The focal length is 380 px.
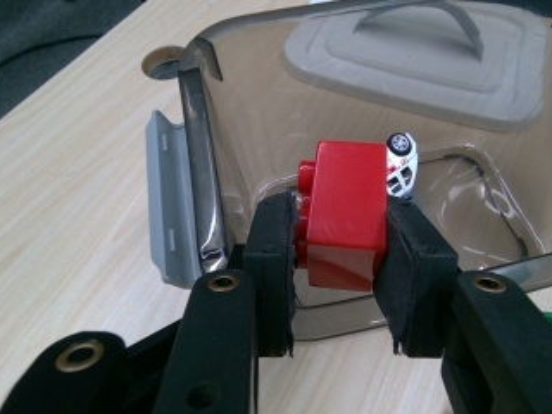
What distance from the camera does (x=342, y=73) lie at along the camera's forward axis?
342 millimetres

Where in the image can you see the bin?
[221, 111]

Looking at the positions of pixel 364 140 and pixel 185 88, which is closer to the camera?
pixel 185 88

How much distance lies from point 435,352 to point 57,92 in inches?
15.59

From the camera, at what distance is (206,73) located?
188 mm

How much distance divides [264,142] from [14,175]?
0.671 feet

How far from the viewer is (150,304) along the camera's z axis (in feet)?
0.840

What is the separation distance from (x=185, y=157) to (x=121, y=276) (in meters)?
0.128

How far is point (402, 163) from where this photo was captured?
24.9 centimetres

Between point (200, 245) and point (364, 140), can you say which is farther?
point (364, 140)

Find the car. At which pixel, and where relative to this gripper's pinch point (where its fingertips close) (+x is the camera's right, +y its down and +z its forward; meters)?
(401,164), offset (0.068, -0.036, 0.136)

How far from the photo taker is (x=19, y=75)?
1319mm

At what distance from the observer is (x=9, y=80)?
1308mm

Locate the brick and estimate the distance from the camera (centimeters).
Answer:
(349, 214), 9.4 centimeters

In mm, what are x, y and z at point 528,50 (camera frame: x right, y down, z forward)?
(247, -153, 347)

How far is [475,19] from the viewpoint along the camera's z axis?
36.4cm

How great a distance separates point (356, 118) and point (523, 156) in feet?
0.470

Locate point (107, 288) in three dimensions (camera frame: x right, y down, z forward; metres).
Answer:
(-0.115, 0.056, 0.264)

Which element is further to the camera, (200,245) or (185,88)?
(185,88)

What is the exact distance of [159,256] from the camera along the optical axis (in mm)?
151
